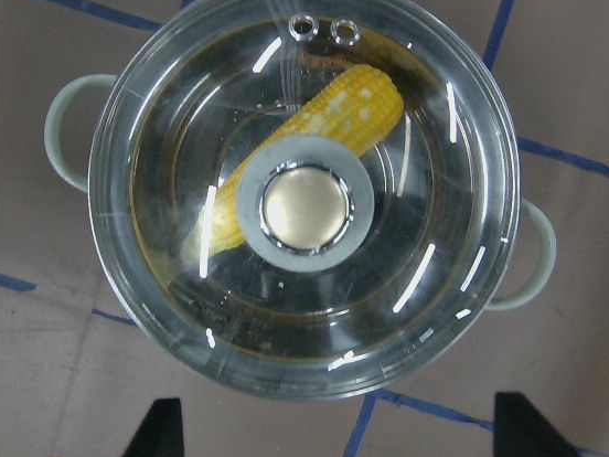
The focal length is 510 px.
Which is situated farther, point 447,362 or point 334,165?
point 447,362

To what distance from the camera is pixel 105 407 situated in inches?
17.48

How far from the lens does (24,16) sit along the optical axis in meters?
0.40

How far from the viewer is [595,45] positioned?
0.41m

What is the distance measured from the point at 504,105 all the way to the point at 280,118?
16.2 cm

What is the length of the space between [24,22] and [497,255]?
1.299ft

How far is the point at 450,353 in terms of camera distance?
440mm

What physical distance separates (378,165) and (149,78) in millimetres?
177

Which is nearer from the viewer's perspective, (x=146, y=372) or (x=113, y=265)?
(x=113, y=265)

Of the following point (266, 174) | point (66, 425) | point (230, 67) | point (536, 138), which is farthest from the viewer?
point (66, 425)

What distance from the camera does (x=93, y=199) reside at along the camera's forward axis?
292 millimetres

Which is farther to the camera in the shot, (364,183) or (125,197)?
(125,197)

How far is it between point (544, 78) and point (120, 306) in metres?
0.40

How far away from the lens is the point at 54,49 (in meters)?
0.41

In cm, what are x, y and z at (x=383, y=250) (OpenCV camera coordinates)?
(5.9, 1.6, 38.6)

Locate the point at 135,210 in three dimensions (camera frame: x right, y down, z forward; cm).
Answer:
(-10.3, -1.1, 30.9)

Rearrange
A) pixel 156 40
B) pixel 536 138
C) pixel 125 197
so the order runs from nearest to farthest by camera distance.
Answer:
pixel 156 40
pixel 125 197
pixel 536 138

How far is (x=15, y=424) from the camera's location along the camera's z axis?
445mm

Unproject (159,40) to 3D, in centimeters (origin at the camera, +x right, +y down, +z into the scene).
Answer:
(-7.9, -10.3, 27.7)

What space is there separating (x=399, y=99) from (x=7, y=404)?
413mm

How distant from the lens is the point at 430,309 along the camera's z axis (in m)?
0.31

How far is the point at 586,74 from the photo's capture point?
41.2 cm

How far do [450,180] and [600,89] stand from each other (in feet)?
0.59
